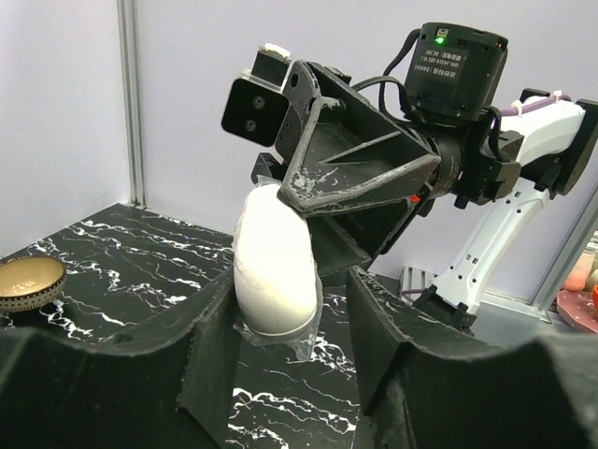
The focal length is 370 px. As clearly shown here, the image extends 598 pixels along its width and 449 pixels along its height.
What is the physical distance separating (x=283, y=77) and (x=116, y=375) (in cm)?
23.7

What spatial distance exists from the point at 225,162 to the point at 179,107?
0.548 ft

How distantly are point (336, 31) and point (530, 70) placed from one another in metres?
0.357

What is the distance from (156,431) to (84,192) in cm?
91.6

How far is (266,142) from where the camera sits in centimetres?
26.4

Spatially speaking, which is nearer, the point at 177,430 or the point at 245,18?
the point at 177,430

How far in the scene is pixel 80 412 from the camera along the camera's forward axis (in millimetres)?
43

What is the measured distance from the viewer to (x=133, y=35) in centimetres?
81.5

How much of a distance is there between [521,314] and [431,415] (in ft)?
2.824

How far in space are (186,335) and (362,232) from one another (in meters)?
0.129

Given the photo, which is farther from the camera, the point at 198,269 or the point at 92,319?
the point at 198,269

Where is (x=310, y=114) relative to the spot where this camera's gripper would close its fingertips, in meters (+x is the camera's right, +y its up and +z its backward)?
(0.007, 0.073, -0.024)

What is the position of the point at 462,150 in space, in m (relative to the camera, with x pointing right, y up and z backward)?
(0.122, 0.059, -0.274)

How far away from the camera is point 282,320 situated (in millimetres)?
108

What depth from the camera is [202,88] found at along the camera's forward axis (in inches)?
32.53

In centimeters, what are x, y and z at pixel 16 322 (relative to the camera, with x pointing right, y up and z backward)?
(-44.1, -14.6, -55.9)

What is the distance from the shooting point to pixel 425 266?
86.6 cm

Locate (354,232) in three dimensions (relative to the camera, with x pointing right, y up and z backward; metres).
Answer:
(0.029, -0.002, -0.194)

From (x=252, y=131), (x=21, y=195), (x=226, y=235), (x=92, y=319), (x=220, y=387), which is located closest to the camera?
(x=220, y=387)

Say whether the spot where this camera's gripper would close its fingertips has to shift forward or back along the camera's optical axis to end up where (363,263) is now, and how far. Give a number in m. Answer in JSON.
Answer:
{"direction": "forward", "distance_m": 0.039}

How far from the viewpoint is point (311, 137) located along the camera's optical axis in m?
0.164

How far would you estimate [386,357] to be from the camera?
0.276ft

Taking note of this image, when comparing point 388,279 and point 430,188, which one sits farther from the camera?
point 388,279

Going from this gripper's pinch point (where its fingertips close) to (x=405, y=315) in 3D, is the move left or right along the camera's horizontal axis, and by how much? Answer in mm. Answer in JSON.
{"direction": "right", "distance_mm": 29}

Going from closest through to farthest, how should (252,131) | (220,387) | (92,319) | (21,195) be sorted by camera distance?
1. (220,387)
2. (252,131)
3. (92,319)
4. (21,195)

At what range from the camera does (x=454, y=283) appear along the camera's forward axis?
1.649 ft

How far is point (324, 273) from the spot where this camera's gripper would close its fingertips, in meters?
0.025
